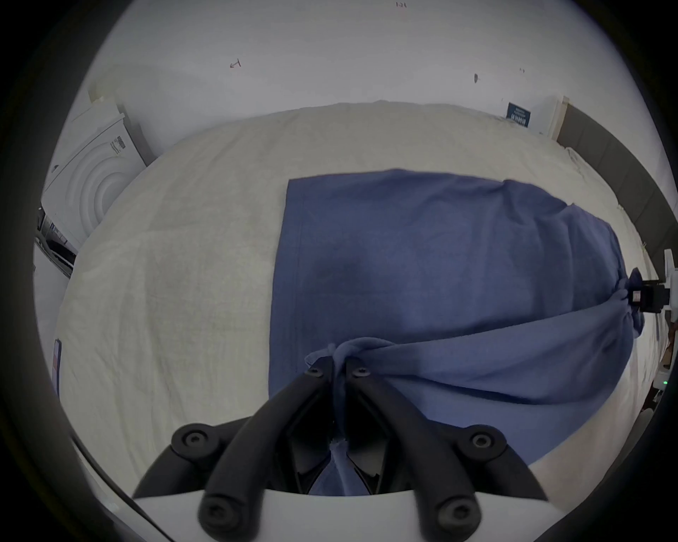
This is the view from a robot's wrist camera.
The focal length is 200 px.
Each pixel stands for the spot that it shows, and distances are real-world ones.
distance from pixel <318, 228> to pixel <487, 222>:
18.2 centimeters
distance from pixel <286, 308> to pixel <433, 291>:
11.1 centimeters
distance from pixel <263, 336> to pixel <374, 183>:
18.5 centimeters
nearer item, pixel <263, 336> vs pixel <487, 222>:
pixel <263, 336>
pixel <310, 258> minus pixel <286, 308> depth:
2.3 centimeters
